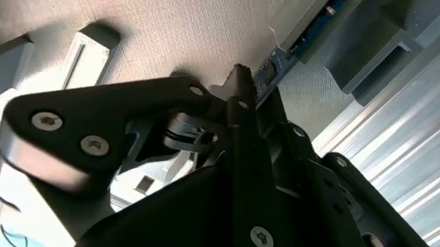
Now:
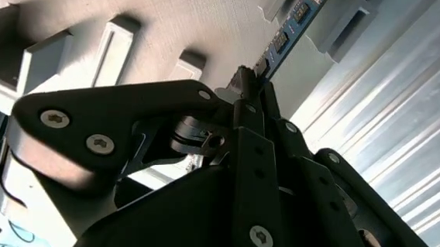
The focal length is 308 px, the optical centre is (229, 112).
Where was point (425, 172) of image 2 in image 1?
out of view
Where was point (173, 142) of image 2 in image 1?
on the gripper
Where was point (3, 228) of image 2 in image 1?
out of view
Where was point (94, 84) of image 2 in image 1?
hidden
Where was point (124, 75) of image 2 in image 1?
hidden
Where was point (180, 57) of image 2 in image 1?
hidden
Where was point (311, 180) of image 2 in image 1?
on the gripper
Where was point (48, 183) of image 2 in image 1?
on the gripper
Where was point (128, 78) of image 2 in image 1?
hidden
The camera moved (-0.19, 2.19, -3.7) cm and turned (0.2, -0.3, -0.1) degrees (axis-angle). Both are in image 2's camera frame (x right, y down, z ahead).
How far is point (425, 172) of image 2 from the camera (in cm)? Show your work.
Match in image 1: out of view, so can't triangulate
Depth by eye ≈ 24.9 cm
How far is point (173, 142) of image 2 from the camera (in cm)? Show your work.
Match in image 1: it moves with the camera, so can't triangulate
Depth by eye ≈ 11.2 cm
